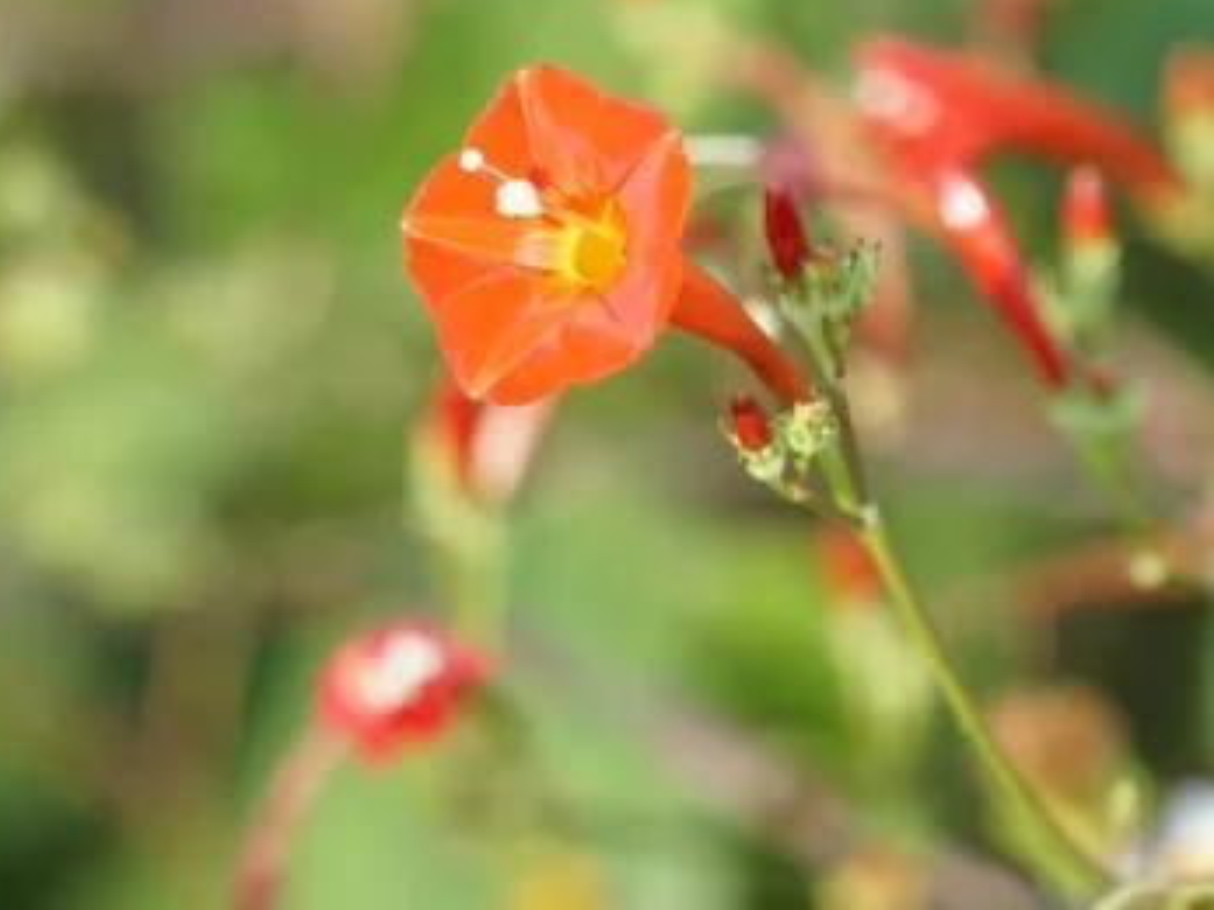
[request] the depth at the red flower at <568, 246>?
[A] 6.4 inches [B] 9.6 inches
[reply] B
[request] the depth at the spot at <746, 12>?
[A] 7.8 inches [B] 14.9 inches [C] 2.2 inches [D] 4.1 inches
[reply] B
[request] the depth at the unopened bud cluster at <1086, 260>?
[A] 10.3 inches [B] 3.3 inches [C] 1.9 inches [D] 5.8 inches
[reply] A
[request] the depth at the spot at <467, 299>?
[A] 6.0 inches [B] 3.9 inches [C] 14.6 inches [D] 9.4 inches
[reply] D
